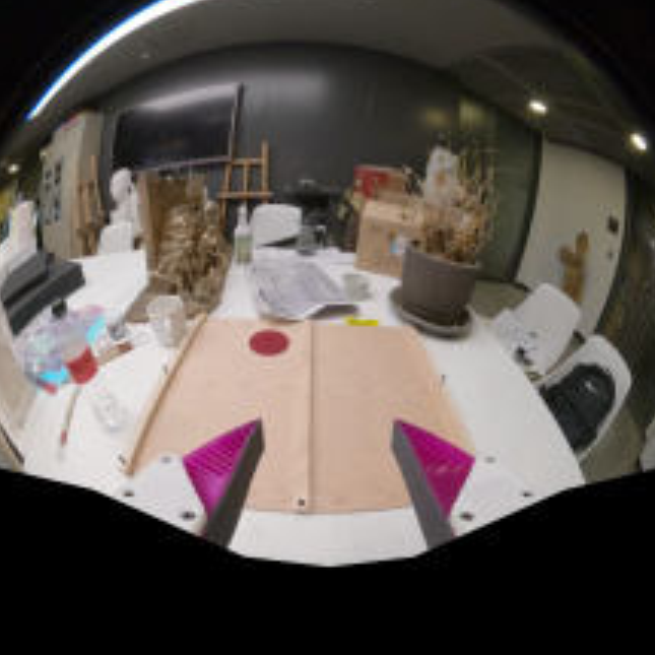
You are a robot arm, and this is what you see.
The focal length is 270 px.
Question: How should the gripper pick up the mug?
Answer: Grip it gently by its sides or handle and keep it upright in case there is liquid inside.

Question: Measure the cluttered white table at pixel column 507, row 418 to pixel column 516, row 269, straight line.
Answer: Looks like 393.4 cm.

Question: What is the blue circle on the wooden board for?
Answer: The circle is red, not blue; its purpose isn't clear.

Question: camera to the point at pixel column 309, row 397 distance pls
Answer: About 44.1 cm from the camera.

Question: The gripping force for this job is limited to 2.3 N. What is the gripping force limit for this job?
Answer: 2.3 N

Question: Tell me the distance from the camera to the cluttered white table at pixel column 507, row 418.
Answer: That's 43.1 cm.

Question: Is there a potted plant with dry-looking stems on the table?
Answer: Yes, a pot holding dry, brownish stems stands on the table.

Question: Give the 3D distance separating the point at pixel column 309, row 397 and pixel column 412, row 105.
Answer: Approximately 282.5 cm.

